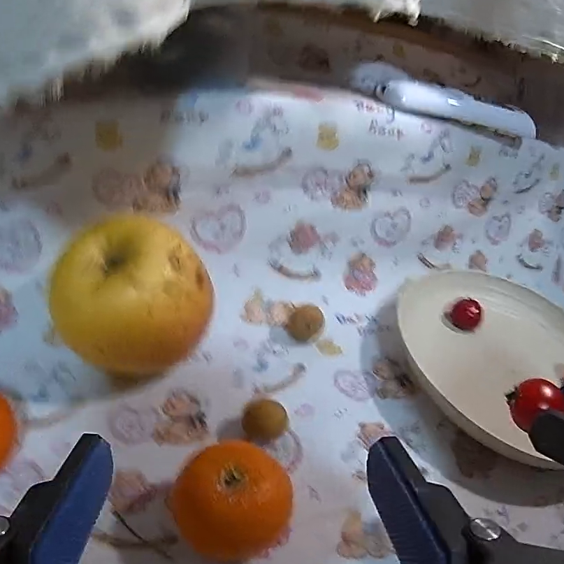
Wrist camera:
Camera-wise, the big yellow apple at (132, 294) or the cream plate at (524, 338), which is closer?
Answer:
big yellow apple
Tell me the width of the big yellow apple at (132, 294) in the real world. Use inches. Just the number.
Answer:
3.3
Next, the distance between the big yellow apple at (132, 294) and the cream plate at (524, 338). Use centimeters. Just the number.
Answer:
29.3
